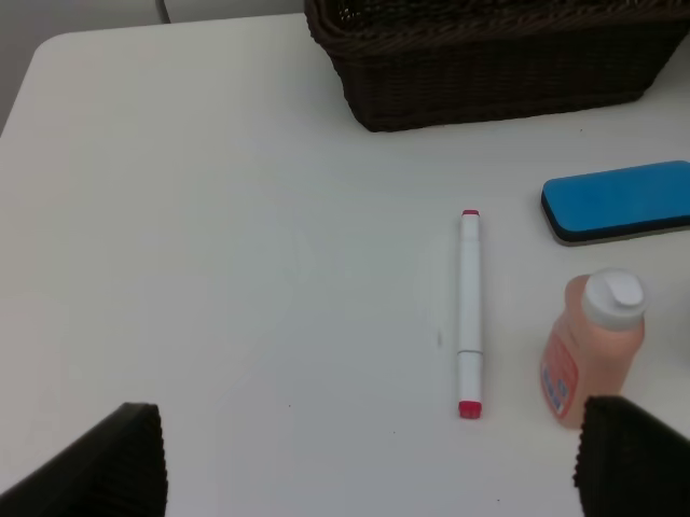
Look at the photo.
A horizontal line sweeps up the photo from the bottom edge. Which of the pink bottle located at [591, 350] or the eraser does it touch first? The pink bottle
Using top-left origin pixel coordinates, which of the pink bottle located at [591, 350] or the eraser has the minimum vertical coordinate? The eraser
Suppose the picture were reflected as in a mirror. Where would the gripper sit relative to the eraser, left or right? Right
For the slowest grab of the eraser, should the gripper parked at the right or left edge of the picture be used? Left
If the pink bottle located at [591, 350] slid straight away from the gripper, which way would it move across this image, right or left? Right
